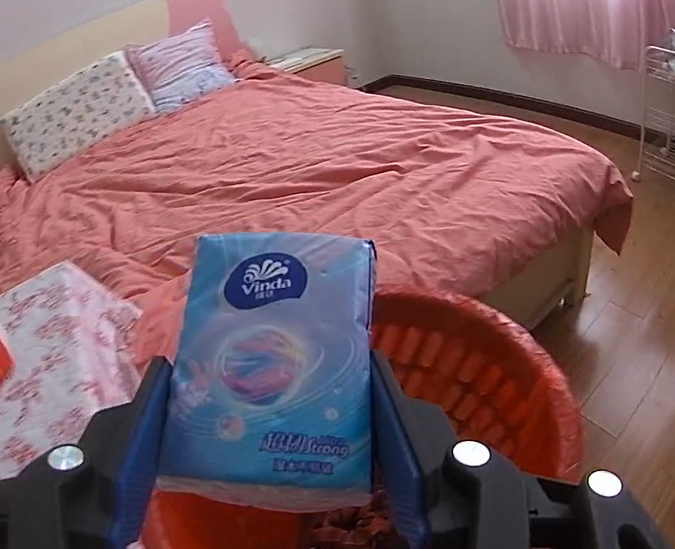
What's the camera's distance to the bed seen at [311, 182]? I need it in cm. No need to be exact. It's roughly 112 centimetres from the lens.
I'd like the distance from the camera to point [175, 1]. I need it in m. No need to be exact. Approximately 2.01 metres.
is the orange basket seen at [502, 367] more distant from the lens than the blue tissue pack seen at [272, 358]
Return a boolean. True
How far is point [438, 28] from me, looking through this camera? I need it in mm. The depth is 2560 millimetres.
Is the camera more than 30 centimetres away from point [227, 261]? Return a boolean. False
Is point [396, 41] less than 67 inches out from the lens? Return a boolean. False
